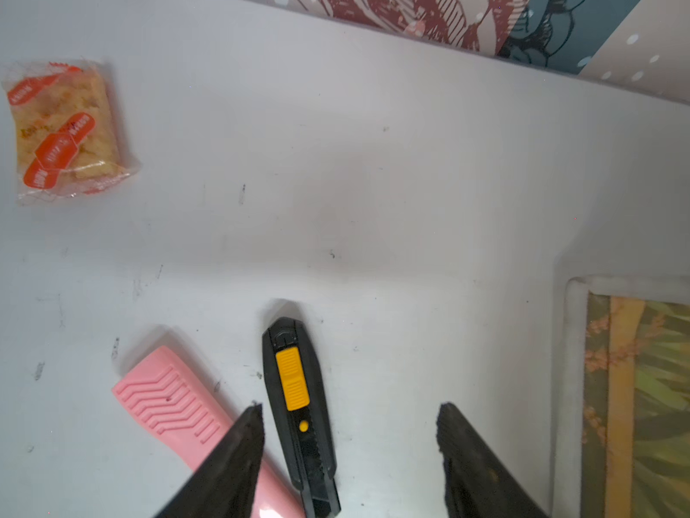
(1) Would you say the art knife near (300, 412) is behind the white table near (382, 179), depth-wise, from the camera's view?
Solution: No.
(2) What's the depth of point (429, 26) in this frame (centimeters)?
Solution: 26.2 cm from the camera.
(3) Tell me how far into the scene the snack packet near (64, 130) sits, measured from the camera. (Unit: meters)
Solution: The camera is 0.173 m from the snack packet near (64, 130).
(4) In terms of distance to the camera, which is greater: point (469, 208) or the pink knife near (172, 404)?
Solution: I'd go with point (469, 208).
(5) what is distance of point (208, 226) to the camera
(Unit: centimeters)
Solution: Roughly 19.4 cm.
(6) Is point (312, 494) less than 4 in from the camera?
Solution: No.
